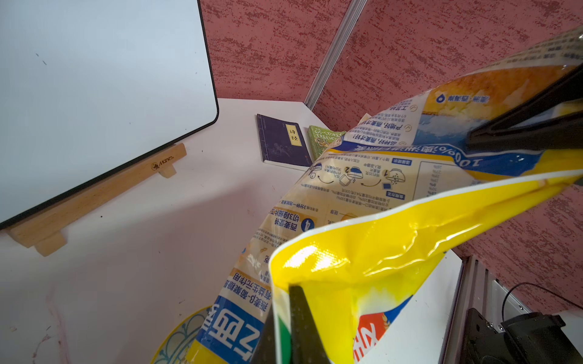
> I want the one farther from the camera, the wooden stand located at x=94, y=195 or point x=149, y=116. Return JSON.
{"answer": "point x=149, y=116"}
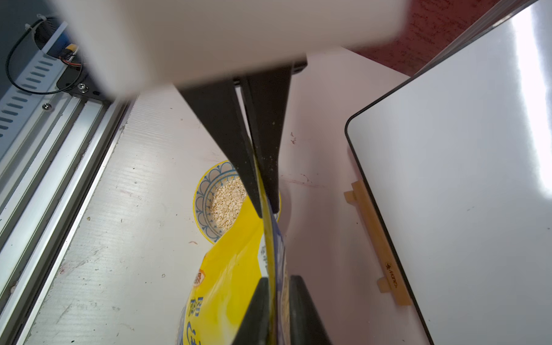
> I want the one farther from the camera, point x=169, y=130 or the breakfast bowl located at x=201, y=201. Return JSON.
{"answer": "point x=169, y=130"}
